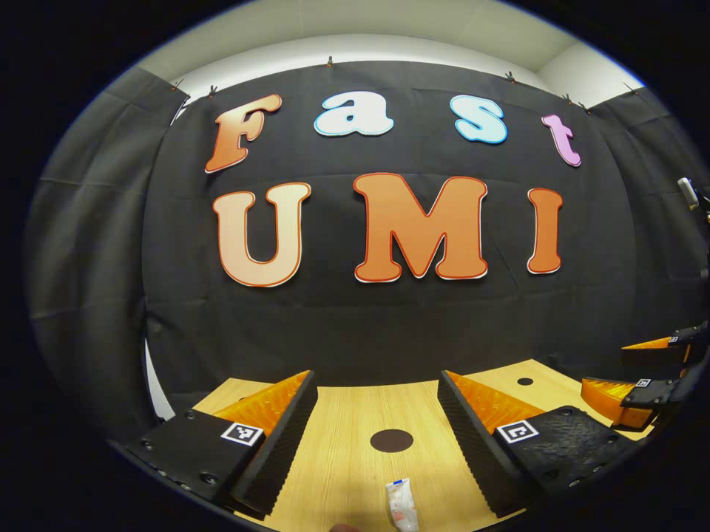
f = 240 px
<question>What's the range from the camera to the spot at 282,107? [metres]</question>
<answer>0.672 metres.</answer>
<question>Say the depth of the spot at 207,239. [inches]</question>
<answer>27.1 inches.</answer>
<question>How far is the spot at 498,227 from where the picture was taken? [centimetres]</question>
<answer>63.2 centimetres.</answer>
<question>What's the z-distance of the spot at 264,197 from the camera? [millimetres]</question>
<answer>666 millimetres.</answer>
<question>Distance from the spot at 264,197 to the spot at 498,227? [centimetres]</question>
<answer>73.3 centimetres.</answer>
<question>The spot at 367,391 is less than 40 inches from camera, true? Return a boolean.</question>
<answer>True</answer>
